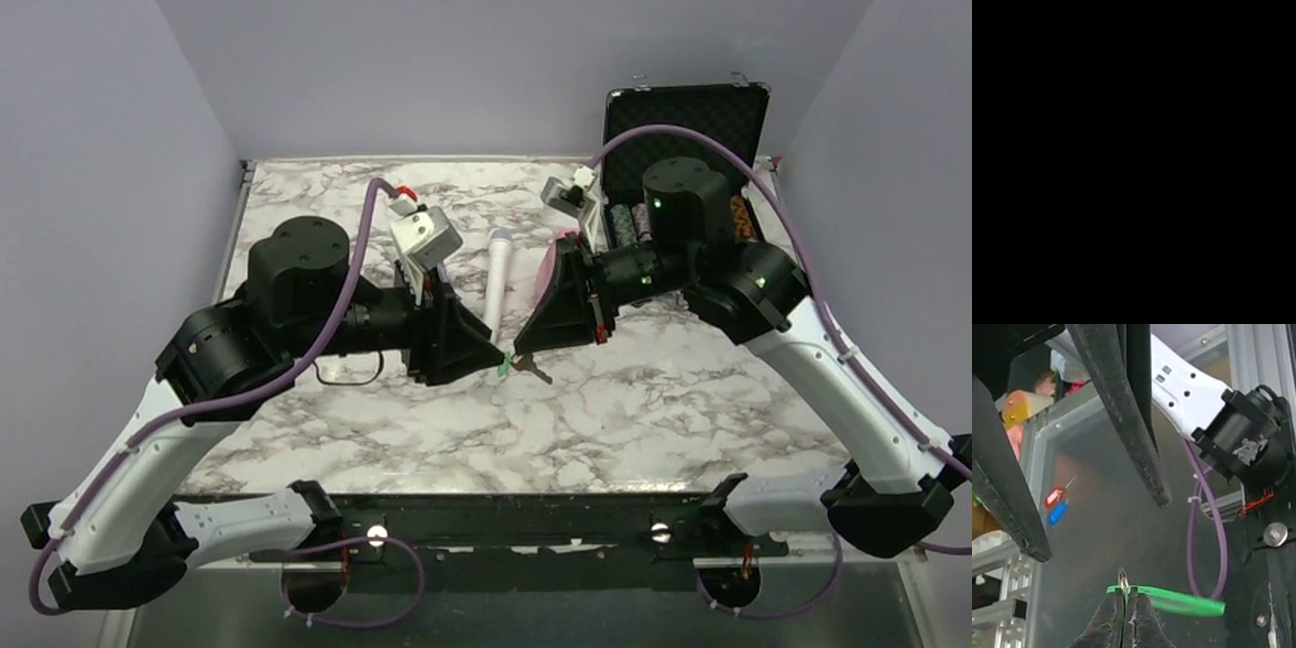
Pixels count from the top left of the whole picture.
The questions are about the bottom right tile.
The direct distance between the surface at <1021, 523> and the surface at <1057, 571> works out to 68.9 centimetres.
The front-to-back separation from the surface at <1057, 571> back to the surface at <1030, 393> is 160.8 centimetres.
The depth at the surface at <1208, 619> is 58.1 centimetres.
The range from the camera to the surface at <1021, 523> is 14.4 centimetres.
Measured from the camera, the surface at <1218, 386> is 49.8 centimetres away.
Between the surface at <1244, 517> and the surface at <1107, 470>, the one closer to the camera is the surface at <1244, 517>.
From the surface at <1244, 517> to the surface at <1218, 386> it is 18.3 centimetres.
